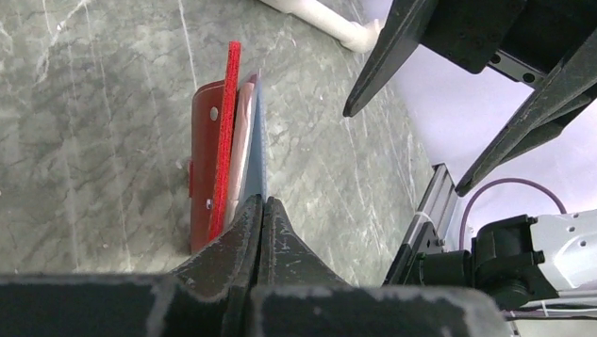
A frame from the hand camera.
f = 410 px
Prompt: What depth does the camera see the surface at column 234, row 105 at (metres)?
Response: 0.130 m, roughly.

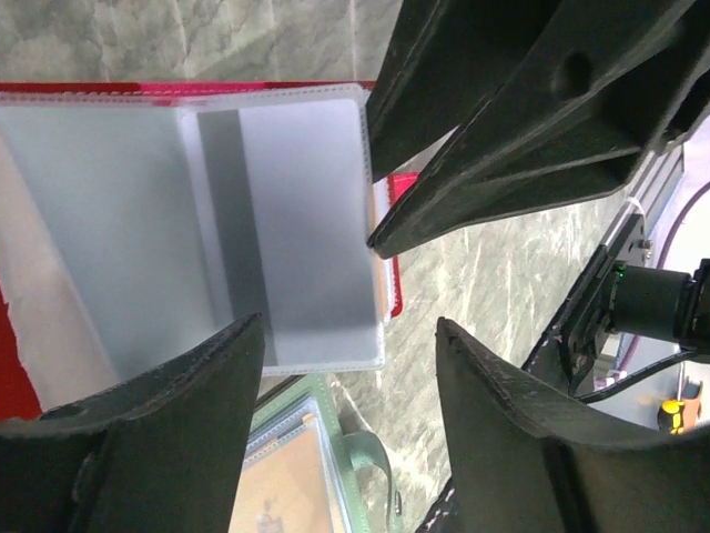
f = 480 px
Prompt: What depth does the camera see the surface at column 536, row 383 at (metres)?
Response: 0.092 m, roughly.

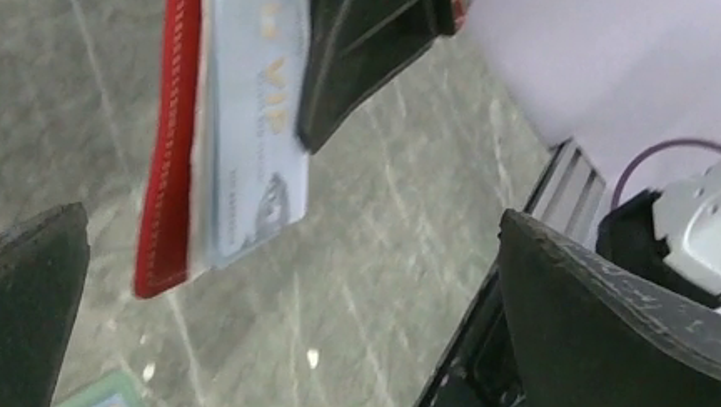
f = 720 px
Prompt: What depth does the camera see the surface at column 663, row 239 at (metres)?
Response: 0.473 m, roughly.

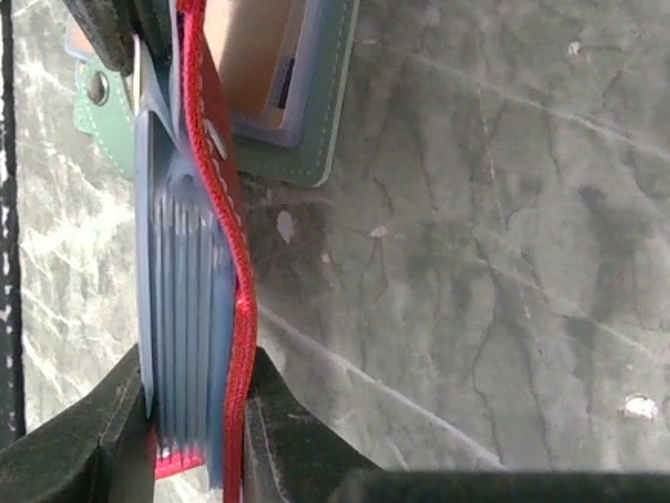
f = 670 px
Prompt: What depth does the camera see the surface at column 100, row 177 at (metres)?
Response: 0.228 m, roughly.

